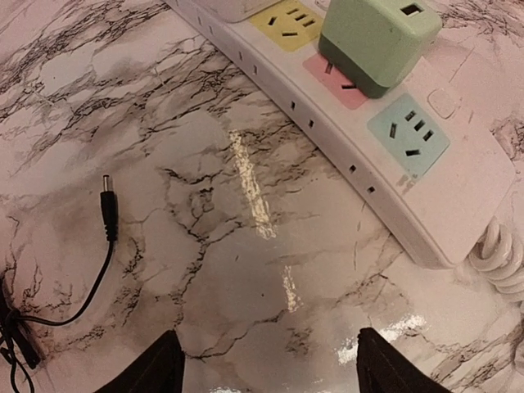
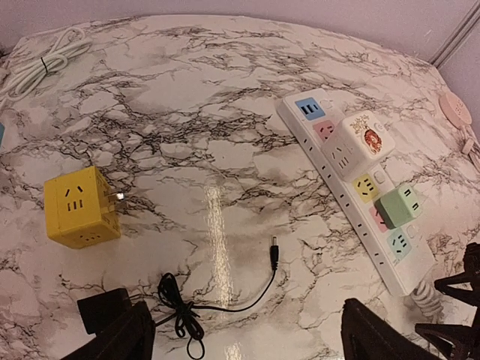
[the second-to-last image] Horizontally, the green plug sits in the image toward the right.
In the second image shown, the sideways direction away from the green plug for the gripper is left.
